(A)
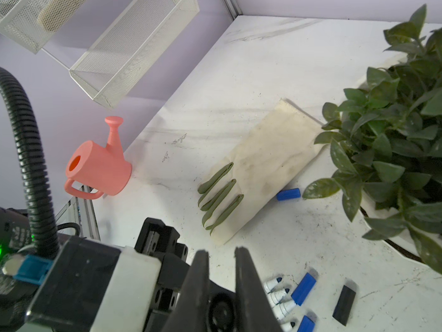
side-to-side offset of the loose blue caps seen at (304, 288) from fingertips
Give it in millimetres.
right: 104 mm
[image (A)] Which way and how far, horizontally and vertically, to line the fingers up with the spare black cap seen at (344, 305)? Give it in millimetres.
right: 137 mm, down: 165 mm
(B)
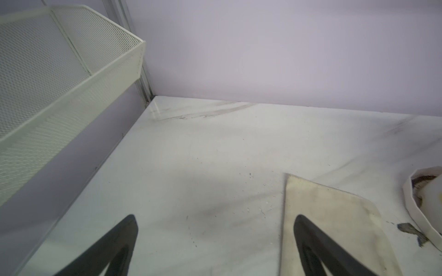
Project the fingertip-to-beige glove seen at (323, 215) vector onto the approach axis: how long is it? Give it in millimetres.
92 mm
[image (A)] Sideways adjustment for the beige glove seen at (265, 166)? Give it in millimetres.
right: 80 mm
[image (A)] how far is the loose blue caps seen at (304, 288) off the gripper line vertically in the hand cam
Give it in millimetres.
down: 176 mm
